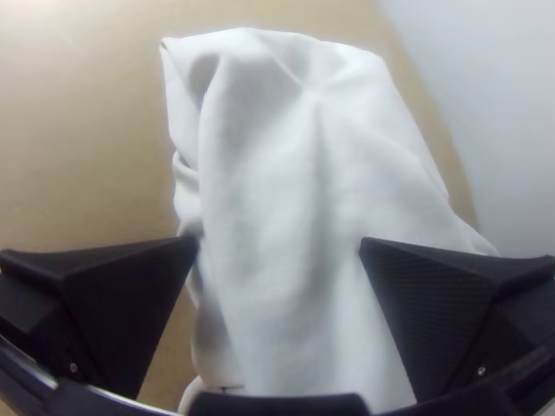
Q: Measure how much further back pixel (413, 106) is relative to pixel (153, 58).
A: That's about 11.8 cm.
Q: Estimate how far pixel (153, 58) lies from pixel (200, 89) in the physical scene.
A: Around 7.8 cm, point to point.
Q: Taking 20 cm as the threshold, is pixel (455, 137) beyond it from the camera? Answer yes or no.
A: yes
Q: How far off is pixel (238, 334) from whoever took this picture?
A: Estimated at 8.0 cm.
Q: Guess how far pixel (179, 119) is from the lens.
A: Roughly 11.7 cm from the viewpoint.
